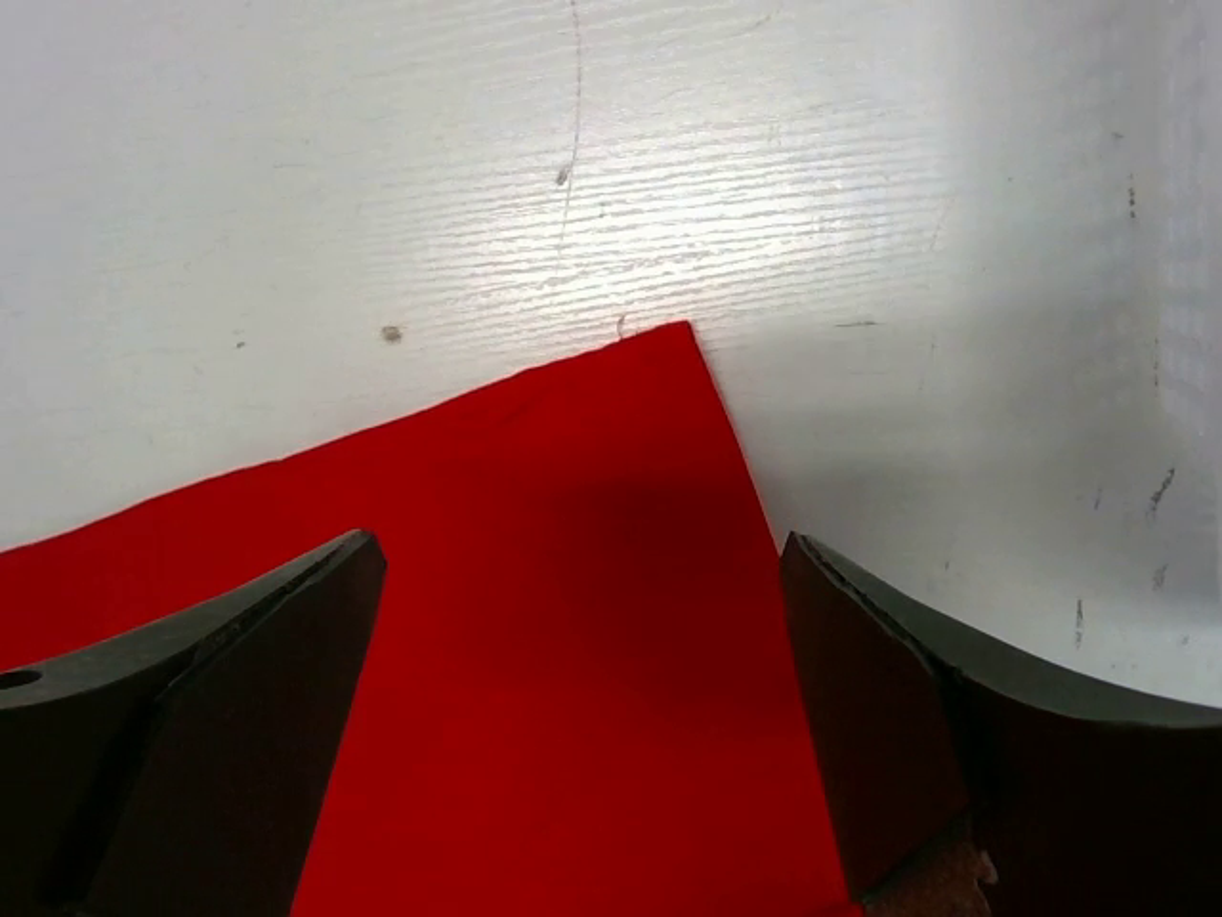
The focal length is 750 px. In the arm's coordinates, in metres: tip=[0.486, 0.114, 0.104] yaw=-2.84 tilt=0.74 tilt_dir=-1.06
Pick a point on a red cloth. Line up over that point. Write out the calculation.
Red cloth: at (579, 744)
Where the gripper would land: (645, 476)
Offset right in the image ≈ -0.022 m
Offset up in the image ≈ -0.095 m
Image right, in the arm's axes = (cos(yaw), sin(yaw)) = (cos(-2.84), sin(-2.84)) = (-0.955, -0.297)
Image up, in the arm's axes = (-sin(yaw), cos(yaw)) = (0.297, -0.955)
Move = offset right × image right + offset up × image up = -0.022 × (-0.955, -0.297) + (-0.095) × (0.297, -0.955) = (-0.007, 0.097) m
Target = tip + move = (0.486, 0.114) + (-0.007, 0.097) = (0.479, 0.211) m
Distance to move = √((-0.007)² + 0.097²) = 0.097 m
Already lined up (within 0.02 m)? 0.097 ≥ 0.02, so no
